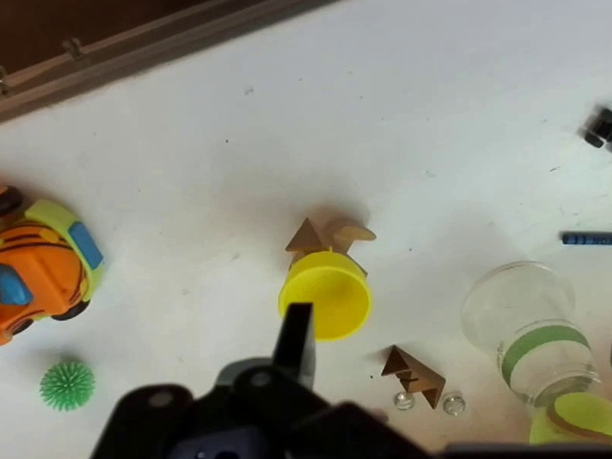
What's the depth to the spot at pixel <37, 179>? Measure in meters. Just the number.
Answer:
0.401
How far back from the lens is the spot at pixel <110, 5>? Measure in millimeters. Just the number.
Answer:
1172
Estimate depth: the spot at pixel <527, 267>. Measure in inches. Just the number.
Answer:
16.9
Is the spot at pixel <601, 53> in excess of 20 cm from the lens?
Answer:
yep
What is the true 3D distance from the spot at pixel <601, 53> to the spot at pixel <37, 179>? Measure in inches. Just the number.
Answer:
15.2
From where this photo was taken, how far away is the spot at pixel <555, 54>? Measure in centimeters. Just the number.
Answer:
35.6
